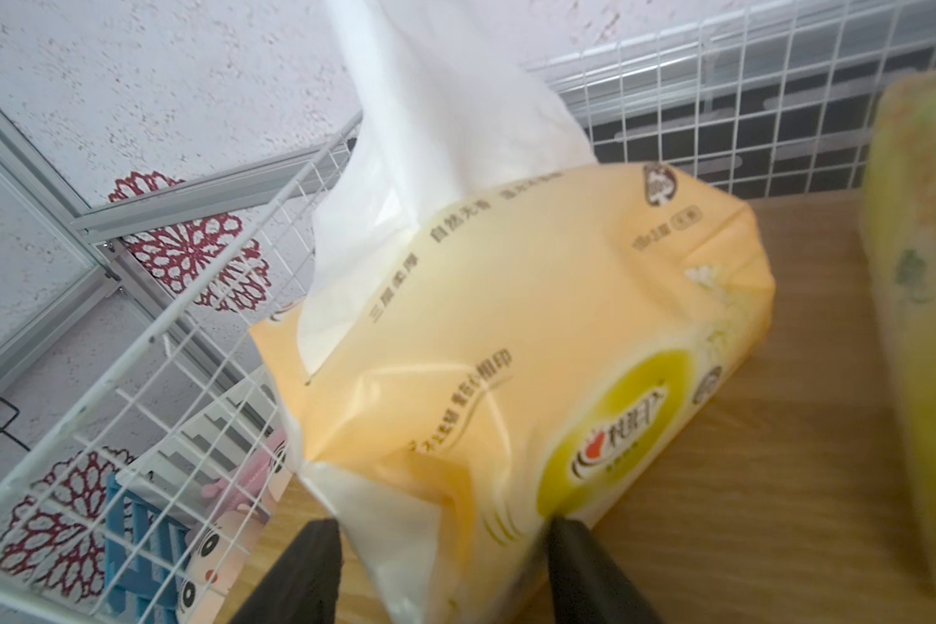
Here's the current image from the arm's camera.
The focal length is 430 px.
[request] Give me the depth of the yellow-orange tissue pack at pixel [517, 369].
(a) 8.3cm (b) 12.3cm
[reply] (a)
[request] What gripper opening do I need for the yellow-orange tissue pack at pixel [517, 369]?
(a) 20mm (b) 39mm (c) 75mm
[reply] (c)
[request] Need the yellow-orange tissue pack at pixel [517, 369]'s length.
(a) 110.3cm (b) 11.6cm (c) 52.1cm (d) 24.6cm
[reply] (b)
